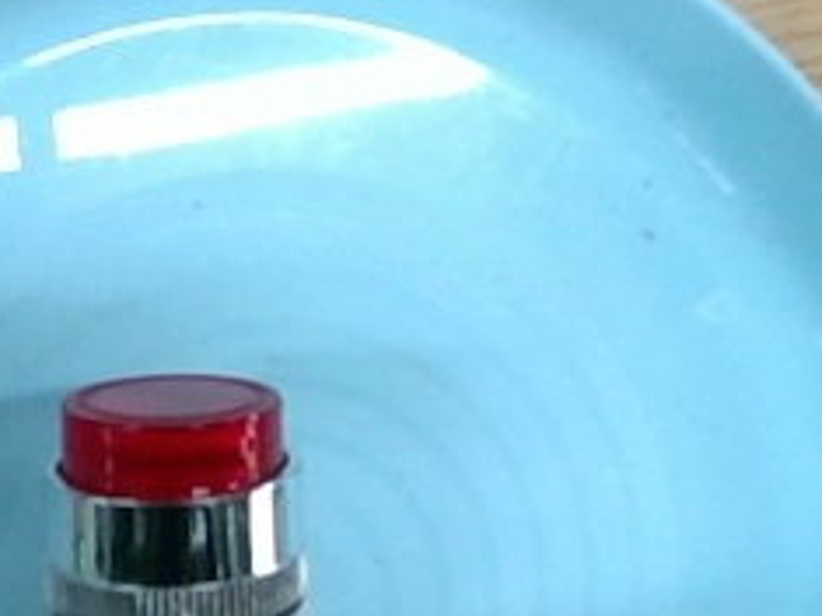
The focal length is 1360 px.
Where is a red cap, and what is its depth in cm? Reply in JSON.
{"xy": [166, 432], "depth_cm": 13.4}
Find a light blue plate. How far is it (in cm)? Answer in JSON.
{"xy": [369, 134], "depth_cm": 17.3}
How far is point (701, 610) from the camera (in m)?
0.190
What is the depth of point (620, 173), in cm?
17.9
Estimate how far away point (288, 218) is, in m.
0.173
